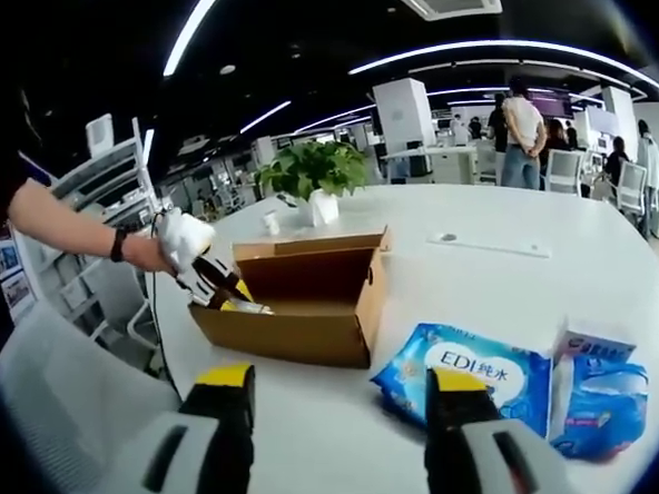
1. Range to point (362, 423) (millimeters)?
Looks like 188 millimeters.
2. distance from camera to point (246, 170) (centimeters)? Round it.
550 centimeters or so.
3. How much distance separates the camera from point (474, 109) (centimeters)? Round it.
The depth is 440 centimeters.
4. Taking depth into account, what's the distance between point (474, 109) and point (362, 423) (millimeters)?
My estimate is 6722 millimeters.
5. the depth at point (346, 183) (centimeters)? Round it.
Depth: 76 centimeters.
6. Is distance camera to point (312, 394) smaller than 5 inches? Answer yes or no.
No
